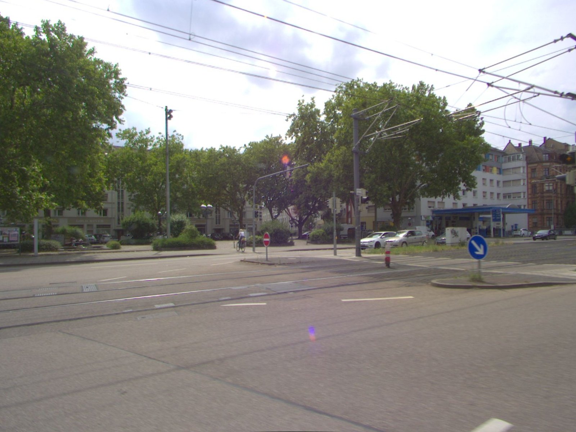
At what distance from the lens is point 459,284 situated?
8181 mm

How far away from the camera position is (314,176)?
4456 cm

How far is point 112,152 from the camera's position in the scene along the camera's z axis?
194ft

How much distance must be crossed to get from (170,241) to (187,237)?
2.96 m

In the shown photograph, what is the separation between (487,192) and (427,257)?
7122 cm

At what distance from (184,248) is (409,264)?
20096 mm

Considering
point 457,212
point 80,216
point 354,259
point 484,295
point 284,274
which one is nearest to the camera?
point 484,295

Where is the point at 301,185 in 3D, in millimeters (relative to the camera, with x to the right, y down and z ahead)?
(2146, -4677, 56018)

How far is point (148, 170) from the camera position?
55.7 metres

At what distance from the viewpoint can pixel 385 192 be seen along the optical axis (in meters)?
39.8

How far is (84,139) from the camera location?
2424 cm

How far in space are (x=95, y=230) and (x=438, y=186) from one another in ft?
213

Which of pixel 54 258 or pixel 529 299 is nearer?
pixel 529 299

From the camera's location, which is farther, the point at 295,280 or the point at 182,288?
the point at 295,280

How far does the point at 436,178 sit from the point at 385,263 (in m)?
33.6

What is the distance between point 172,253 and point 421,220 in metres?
51.4

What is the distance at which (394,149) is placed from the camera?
144 feet

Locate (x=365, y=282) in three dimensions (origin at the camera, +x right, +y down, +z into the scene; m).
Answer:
(2.16, 1.76, 9.74)

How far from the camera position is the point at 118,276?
455 inches

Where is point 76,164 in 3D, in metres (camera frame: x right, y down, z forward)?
(-16.59, -3.89, 28.07)

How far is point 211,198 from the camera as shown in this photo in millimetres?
62305

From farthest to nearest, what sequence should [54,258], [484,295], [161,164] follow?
[161,164] → [54,258] → [484,295]

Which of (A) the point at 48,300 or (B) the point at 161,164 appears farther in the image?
(B) the point at 161,164
